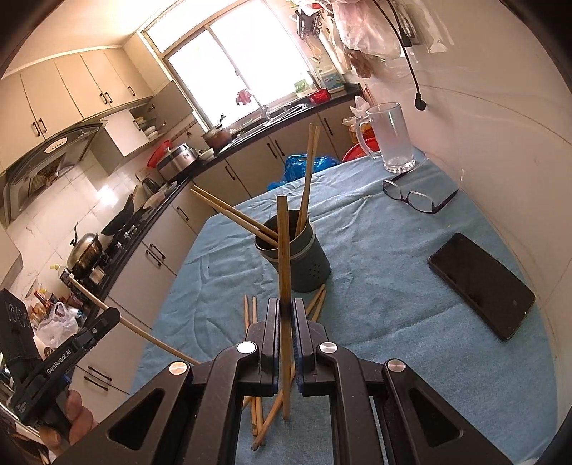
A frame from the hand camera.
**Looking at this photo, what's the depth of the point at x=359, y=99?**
~93.5 centimetres

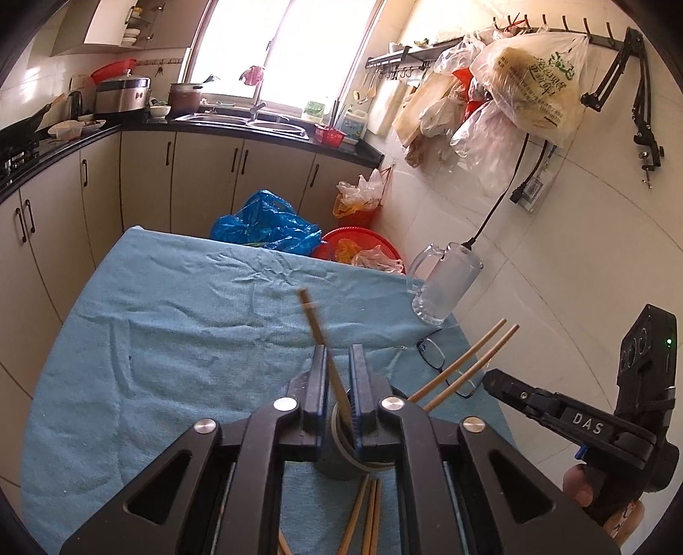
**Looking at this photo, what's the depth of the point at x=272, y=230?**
~75.5 centimetres

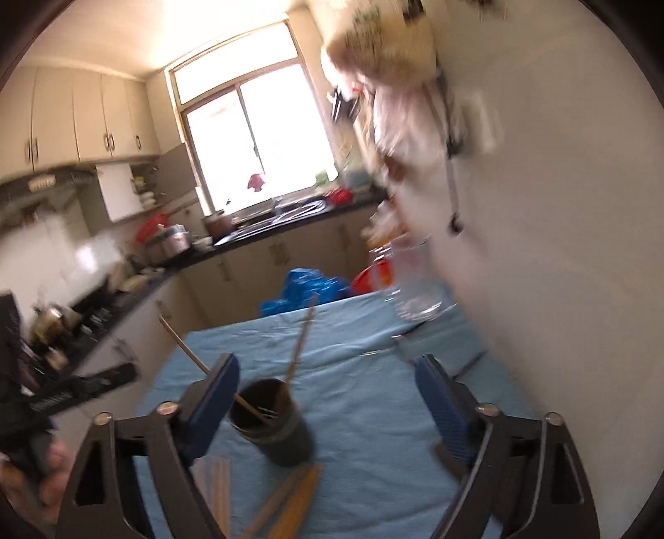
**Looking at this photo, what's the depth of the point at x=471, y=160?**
~43.4 centimetres

